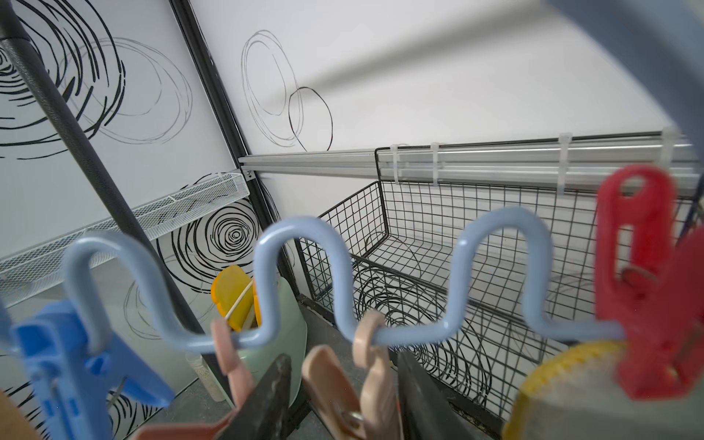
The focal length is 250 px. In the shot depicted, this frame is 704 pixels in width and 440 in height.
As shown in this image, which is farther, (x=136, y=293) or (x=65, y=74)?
(x=136, y=293)

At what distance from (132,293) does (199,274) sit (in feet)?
0.44

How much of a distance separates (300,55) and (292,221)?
0.41 meters

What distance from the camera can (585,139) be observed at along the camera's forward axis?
0.19 meters

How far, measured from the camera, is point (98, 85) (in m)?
0.48

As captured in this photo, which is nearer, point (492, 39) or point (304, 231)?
point (304, 231)

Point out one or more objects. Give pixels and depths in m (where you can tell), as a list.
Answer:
- red peg (643,289)
- tan plastic peg (377,390): 0.077 m

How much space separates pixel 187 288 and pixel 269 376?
679 mm

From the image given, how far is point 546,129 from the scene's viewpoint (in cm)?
22.3

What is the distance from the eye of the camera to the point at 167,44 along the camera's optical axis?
54.0 centimetres

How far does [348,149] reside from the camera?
409 millimetres

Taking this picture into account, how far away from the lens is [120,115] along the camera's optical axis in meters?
0.50

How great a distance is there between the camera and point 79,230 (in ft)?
1.57

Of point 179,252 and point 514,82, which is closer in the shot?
point 514,82

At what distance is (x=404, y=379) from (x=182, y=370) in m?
0.78

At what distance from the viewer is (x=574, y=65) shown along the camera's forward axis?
0.19m

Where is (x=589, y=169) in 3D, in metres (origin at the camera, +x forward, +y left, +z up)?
(0.191, -0.191, 0.036)

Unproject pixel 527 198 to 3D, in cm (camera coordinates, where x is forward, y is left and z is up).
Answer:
(25.5, -19.0, 1.9)
